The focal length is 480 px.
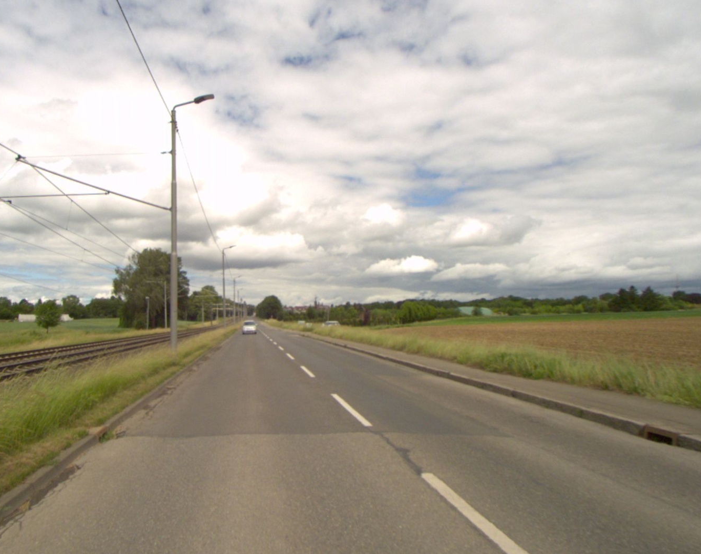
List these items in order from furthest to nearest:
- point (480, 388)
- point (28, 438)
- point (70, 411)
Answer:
point (480, 388), point (70, 411), point (28, 438)

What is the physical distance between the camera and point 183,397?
32.9ft

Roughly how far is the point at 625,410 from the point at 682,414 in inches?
30.1

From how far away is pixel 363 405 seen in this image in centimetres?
946

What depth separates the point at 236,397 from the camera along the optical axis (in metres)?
9.86

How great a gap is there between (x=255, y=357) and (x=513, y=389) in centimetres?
1125

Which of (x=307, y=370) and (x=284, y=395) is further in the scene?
(x=307, y=370)

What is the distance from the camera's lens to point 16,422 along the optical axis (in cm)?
459

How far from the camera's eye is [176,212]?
1538 centimetres

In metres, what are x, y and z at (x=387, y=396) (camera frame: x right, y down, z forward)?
(0.70, 2.61, 10.56)

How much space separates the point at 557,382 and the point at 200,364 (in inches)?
470

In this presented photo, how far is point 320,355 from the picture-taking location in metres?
21.1

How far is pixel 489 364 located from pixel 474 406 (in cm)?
537

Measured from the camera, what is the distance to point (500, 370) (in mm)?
14424

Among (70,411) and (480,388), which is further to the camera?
(480,388)

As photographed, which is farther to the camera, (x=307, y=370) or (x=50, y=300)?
(x=50, y=300)

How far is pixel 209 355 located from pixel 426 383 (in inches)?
488

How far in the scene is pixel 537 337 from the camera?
2102 inches

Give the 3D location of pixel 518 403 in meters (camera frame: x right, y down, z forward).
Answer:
(3.19, 2.56, 10.28)

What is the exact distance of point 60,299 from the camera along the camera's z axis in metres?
52.0

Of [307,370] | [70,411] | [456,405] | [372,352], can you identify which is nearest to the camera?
[70,411]

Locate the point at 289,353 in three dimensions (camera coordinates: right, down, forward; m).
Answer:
(-3.00, 3.57, 22.00)

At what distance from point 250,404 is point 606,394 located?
23.6 feet
